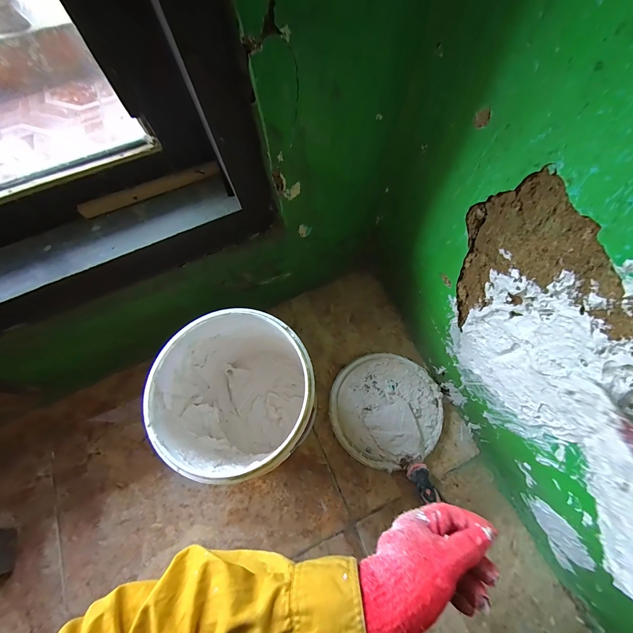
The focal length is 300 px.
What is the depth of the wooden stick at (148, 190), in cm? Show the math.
Edge pixels: (78, 213), (219, 166)
Real size ≈ 18.3 cm
Size in the image = √((219 - 78)² + (213 - 166)²) = 149 px
Depth = focal length × real size / size in the image = 300 × 18.3 / 149 = 36.8 cm
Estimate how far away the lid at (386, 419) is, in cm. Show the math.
Edge pixels: (386, 352), (386, 471)
Real size ≈ 19.1 cm
Size in the image = 471 - 352 = 119 px
Depth = focal length × real size / size in the image = 300 × 19.1 / 119 = 48.2 cm
